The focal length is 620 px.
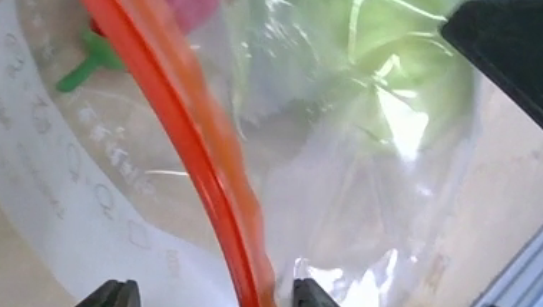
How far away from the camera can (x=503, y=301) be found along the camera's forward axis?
52.1 centimetres

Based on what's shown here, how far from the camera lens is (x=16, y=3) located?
0.642 feet

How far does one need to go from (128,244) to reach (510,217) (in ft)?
1.223

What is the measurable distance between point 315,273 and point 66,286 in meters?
0.144

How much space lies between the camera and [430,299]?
1.424 ft

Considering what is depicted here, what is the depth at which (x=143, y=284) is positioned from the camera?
24.7 centimetres

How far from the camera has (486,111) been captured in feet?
1.470

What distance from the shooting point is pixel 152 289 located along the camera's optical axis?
251mm

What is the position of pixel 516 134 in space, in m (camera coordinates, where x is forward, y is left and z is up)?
(0.491, -0.191, 0.014)

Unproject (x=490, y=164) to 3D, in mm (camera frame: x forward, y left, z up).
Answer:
(469, -164, -9)

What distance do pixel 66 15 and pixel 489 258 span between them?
0.398 metres

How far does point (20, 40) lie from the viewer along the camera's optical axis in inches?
7.81

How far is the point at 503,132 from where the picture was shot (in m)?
0.473

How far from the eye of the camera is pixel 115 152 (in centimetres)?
23.0

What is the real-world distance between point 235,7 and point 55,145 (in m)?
0.086

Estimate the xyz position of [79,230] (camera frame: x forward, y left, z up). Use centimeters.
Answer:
(22.4, 7.1, -2.8)
